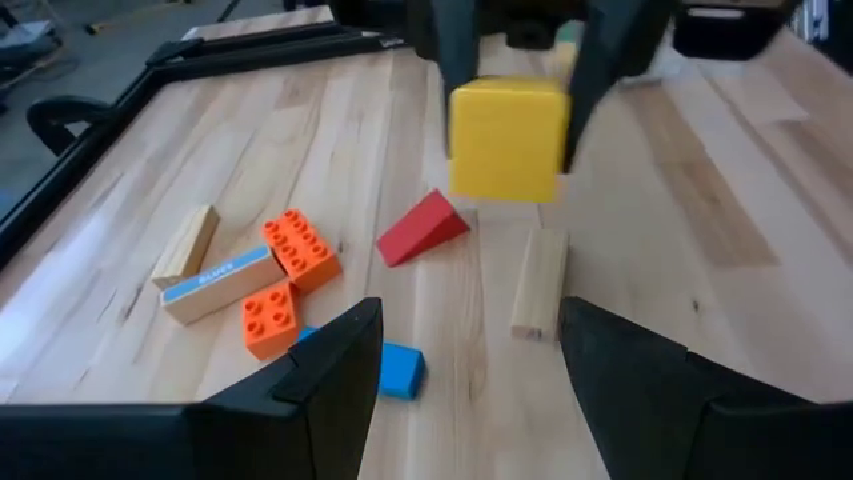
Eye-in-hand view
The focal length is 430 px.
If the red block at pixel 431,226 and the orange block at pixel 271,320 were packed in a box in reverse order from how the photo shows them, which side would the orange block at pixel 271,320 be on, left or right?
Right.
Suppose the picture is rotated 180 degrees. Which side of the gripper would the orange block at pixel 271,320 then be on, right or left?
Right.
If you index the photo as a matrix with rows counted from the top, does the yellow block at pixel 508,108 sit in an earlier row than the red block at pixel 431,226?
Yes.
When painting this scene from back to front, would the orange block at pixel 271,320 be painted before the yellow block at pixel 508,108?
Yes.
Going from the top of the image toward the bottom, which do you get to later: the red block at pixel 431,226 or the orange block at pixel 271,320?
The orange block.
